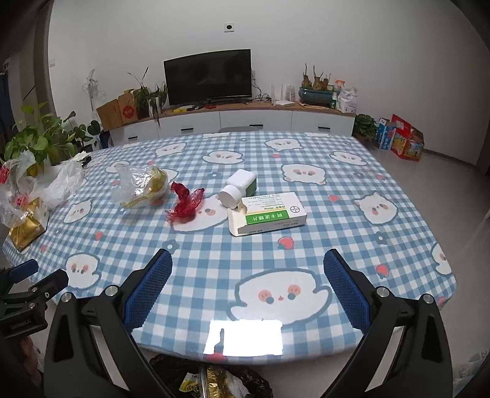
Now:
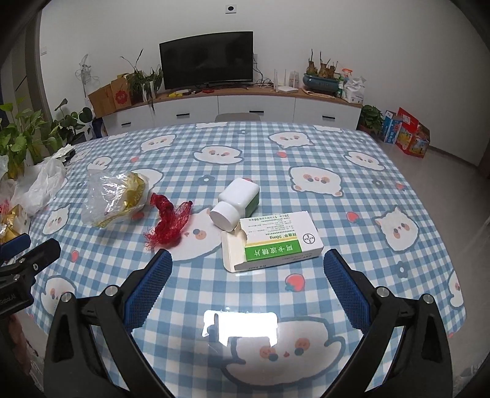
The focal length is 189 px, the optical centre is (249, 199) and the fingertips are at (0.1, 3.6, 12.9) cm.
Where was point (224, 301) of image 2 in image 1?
[230, 257]
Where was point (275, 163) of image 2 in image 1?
[270, 162]
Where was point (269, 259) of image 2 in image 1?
[264, 223]
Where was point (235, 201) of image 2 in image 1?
[238, 184]
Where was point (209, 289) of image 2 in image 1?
[218, 248]
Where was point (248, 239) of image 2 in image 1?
[248, 210]
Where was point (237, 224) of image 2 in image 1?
[239, 201]
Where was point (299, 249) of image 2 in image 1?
[287, 216]
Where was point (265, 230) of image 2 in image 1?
[261, 204]
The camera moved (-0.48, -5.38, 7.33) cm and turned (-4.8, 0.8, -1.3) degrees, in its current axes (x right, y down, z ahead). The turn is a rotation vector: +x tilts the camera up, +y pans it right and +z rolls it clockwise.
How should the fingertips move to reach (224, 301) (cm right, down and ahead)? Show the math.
Same point in image 1: (230, 257)
Lens distortion: too large to triangulate
Estimated depth ≈ 18.4 cm
Right of the camera ≈ -2.7 cm
Down from the camera ≈ 11.2 cm
Offset = (right, down, depth) - fingertips = (-2.7, 11.2, 18.4) - (0.1, 3.6, 12.9) = (-2.8, 7.6, 5.5) cm
Would closing now pinch that exact spot? no
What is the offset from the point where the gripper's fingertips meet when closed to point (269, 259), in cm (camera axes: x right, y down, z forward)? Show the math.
Same point in image 1: (264, 223)
Lens distortion: small
Without the rotation = (264, 223) rotated by (4.8, -0.8, 1.3) degrees = (261, 207)
Shift in y = 207 - 259 = -52 px
Pixels from centre = 207 - 199 = 8 px
Depth = (focal length · move down - pixels from centre · move ahead) / shift = (189 · (-5.38) - 8 · 7.33) / (-52) = (-1016.82 - 58.64) / (-52) = -1075.46 / (-52) = 20.7 cm
Right of the camera ≈ 2.2 cm
Down from the camera ≈ 6.8 cm
Offset = (right, down, depth) - fingertips = (2.2, 6.8, 20.7) - (0.1, 3.6, 12.9) = (2.1, 3.2, 7.8) cm
Would closing now pinch that exact spot? no
